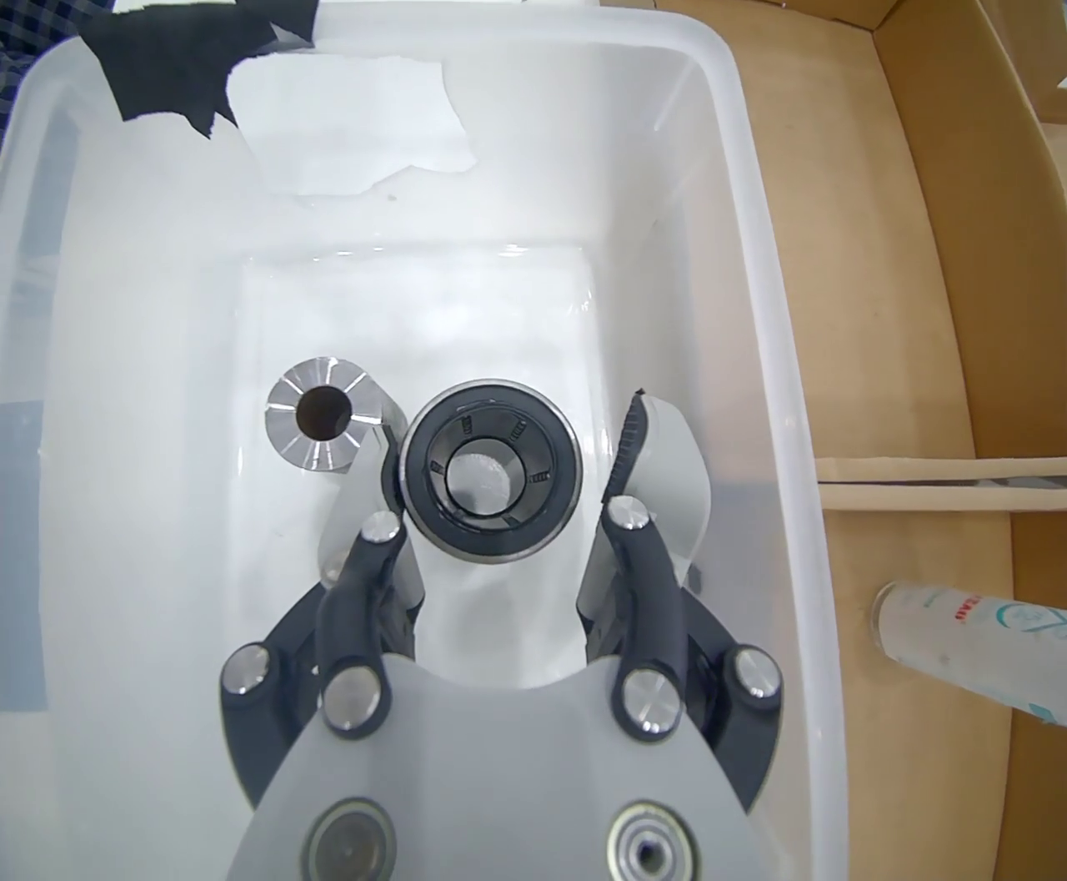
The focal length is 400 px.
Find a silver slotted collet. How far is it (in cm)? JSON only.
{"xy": [322, 416], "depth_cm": 13.3}
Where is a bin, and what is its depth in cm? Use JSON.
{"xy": [755, 274], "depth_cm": 9.6}
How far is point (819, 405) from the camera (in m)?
0.196
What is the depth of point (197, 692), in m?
0.148
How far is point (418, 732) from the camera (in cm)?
5.3
